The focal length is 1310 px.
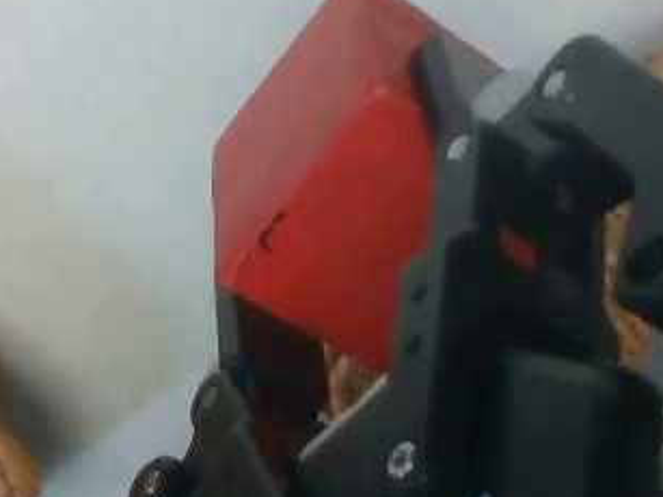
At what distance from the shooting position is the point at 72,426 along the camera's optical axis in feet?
1.714

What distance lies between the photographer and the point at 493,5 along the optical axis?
0.417m

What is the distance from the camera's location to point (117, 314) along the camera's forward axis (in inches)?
19.26

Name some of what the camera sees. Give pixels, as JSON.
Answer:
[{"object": "cube", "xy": [316, 182]}]

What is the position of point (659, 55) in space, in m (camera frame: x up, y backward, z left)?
(0.057, -0.418, -0.098)

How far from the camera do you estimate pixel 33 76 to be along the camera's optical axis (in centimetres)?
43.6

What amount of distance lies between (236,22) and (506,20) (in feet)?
0.273

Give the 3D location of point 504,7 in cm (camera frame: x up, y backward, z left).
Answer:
(7.2, -41.7, -5.2)

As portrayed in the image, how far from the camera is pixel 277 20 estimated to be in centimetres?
42.2

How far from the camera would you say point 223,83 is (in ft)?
1.425

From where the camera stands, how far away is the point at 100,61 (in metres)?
0.432

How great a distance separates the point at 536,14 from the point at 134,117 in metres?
0.132

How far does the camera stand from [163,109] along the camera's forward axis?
441mm
